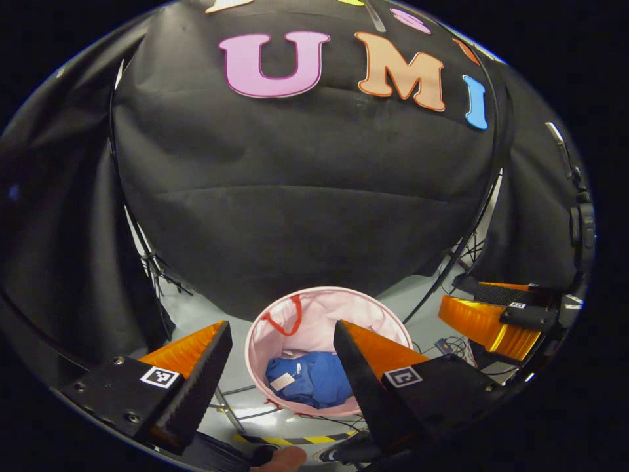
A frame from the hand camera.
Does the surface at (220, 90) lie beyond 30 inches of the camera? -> nope
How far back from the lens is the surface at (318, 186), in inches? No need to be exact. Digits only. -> 22
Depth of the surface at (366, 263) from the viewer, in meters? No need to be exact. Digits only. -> 0.77
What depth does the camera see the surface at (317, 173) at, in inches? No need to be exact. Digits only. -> 22
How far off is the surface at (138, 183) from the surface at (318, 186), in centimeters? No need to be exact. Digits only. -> 53
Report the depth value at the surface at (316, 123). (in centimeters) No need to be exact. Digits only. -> 47
